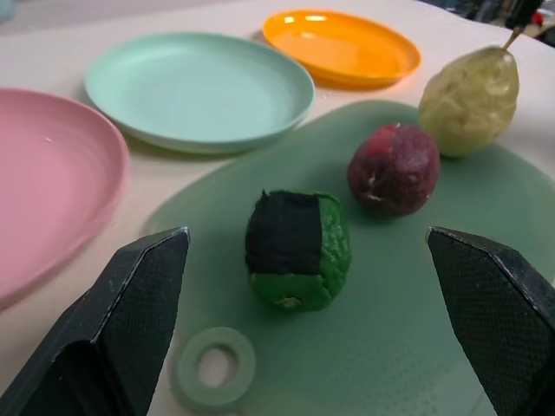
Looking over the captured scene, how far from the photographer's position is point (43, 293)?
0.532 ft

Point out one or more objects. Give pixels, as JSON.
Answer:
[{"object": "small green ring", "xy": [214, 365]}]

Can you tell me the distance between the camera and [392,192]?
19.8 cm

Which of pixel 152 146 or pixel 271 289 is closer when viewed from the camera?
pixel 271 289

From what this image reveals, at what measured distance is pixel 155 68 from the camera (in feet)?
1.09

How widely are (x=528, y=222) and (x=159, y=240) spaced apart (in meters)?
0.27

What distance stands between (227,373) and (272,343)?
24 millimetres

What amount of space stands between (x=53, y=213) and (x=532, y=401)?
22.0 cm

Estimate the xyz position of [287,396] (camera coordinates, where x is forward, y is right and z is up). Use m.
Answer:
(0.144, 0.004, -0.079)

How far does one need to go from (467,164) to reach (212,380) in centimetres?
26.3

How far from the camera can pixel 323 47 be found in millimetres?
443

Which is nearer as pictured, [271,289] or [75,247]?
[271,289]

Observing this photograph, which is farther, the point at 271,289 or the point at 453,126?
the point at 453,126

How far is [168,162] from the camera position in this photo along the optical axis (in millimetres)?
243

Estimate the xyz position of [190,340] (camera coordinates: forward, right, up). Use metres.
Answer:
(0.155, -0.040, -0.060)

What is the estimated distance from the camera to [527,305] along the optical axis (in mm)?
61

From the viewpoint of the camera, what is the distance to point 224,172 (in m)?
0.24

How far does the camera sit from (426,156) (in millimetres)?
201
